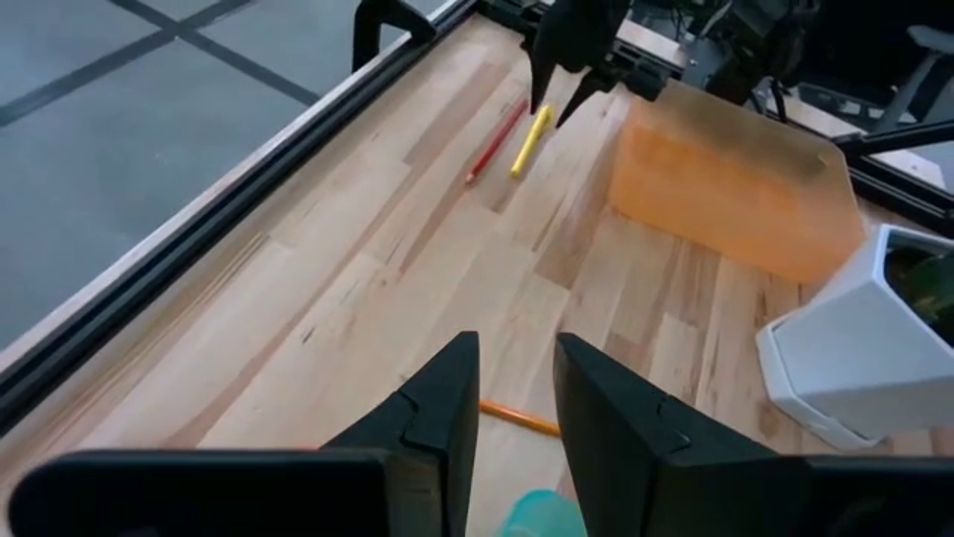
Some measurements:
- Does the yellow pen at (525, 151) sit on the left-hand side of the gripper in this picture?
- No
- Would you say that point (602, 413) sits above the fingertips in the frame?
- No
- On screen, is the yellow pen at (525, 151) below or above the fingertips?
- Above
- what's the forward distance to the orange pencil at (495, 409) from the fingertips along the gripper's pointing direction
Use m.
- Approx. 0.206 meters
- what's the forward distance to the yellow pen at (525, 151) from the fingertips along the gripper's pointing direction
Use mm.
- Approx. 444 millimeters
